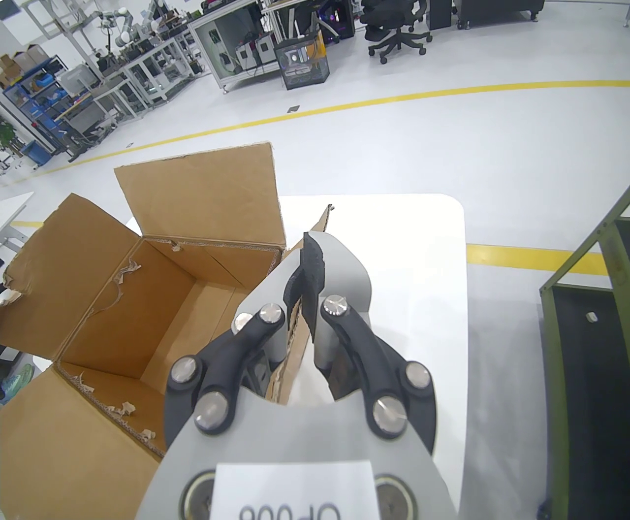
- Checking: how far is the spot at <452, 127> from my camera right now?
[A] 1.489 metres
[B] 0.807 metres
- A
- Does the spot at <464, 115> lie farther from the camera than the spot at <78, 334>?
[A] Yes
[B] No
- A
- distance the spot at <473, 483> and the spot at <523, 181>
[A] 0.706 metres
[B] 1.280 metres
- B
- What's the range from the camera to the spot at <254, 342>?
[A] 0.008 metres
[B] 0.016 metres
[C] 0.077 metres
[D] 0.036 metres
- C
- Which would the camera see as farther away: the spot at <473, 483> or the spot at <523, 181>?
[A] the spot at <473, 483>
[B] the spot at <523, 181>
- B
